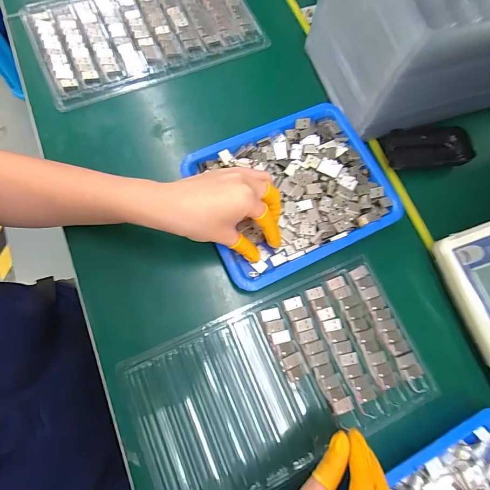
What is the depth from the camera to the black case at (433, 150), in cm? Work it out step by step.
Edges: (383, 152), (471, 142)
True span across the line of sight ≈ 11.4 cm
Apparent span = sqrt((471 - 383)^2 + (152 - 142)^2) = 89 px
Focal length ≈ 310 px
Depth = focal length * true span / apparent span = 310 * 11.4 / 89 = 39.7 cm
